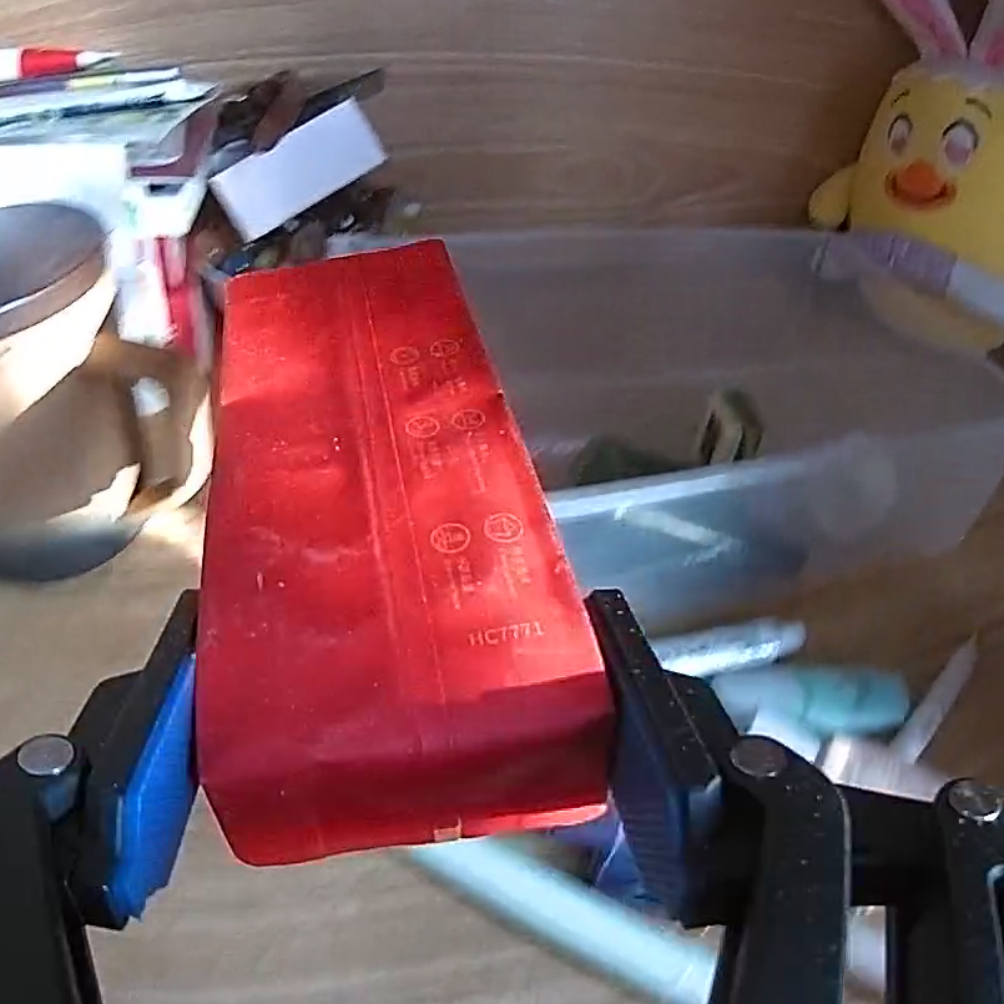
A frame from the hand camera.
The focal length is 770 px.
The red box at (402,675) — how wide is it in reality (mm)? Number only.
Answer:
53
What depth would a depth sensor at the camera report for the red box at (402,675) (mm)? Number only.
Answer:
93
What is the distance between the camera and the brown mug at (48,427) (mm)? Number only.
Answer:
217
